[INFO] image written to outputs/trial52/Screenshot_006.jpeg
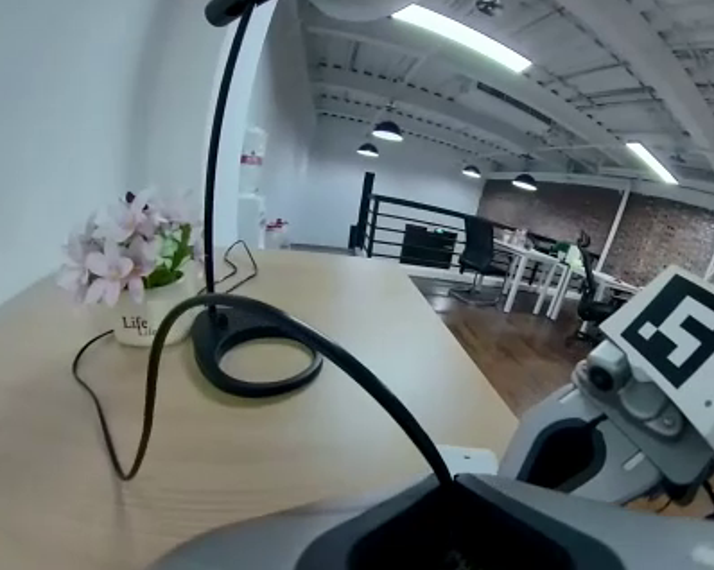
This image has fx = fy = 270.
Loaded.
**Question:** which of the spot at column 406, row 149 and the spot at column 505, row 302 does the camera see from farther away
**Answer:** The spot at column 406, row 149.

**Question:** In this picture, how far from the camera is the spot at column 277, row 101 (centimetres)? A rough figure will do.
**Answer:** Around 257 cm.

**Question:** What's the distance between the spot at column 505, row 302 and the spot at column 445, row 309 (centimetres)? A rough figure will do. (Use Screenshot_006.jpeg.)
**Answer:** Around 96 cm.

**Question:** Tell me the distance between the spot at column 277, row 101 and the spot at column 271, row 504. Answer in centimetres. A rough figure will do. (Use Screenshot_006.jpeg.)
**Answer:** Around 319 cm.

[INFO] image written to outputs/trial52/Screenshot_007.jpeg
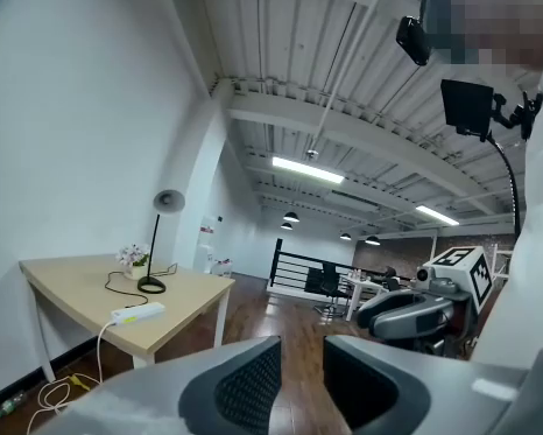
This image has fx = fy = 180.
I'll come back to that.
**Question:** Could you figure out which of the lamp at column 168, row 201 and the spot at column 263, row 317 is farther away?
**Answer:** The spot at column 263, row 317.

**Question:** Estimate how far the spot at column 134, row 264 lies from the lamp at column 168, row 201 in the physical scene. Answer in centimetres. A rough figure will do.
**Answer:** Around 39 cm.

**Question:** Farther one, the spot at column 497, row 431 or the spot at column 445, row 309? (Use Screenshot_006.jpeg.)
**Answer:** The spot at column 445, row 309.

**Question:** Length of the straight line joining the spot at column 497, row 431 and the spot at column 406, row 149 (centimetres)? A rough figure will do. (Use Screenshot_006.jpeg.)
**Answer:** Around 517 cm.

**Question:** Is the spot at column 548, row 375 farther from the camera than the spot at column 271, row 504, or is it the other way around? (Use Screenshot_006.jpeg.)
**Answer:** The spot at column 548, row 375.

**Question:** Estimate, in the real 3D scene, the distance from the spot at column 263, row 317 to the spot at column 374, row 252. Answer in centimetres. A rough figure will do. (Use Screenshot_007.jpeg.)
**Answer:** Around 351 cm.

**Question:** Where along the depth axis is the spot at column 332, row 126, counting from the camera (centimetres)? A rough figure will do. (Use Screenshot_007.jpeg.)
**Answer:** Around 196 cm.

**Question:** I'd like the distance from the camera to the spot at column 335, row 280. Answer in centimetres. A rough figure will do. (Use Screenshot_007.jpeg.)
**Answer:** Around 268 cm.

